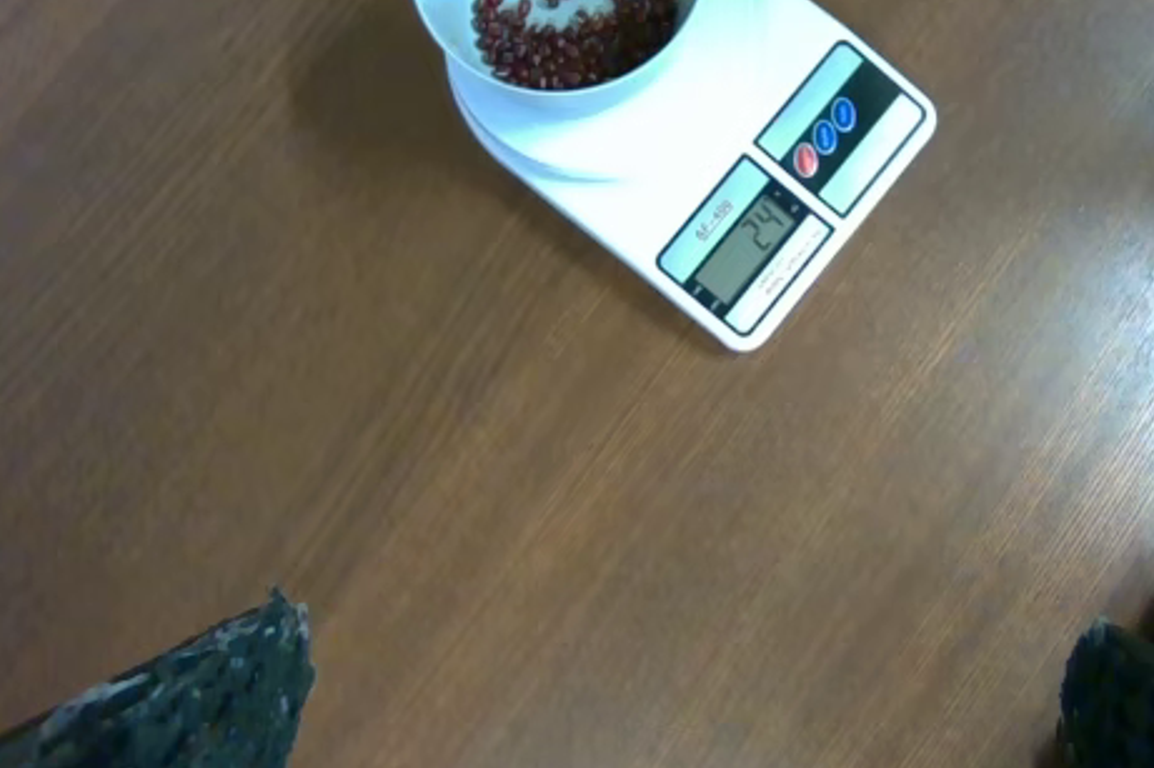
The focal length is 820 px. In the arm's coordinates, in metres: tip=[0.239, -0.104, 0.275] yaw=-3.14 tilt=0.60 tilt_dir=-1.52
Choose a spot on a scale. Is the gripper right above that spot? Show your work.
Scale: pixel (724, 168)
Spot straight below the gripper: (713, 531)
Error right in the picture ~ 0.003 m
Error up in the picture ~ 0.167 m
Picture right, in the arm's axes = (cos(yaw), sin(yaw)) = (cos(-3.14), sin(-3.14)) = (-1.000, -0.002)
Picture up, in the arm's axes = (-sin(yaw), cos(yaw)) = (0.002, -1.000)
Move = error right * picture right + error up * picture up = 0.003 * (-1.000, -0.002) + 0.167 * (0.002, -1.000) = (-0.003, -0.167) m
Goal = tip + move = (0.239, -0.104) + (-0.003, -0.167) = (0.236, -0.271) m
Length of the move = sqrt((-0.003)**2 + (-0.167)**2) = 0.167 m
Lined up (within 0.02 m)? 0.167 >= 0.02, so no
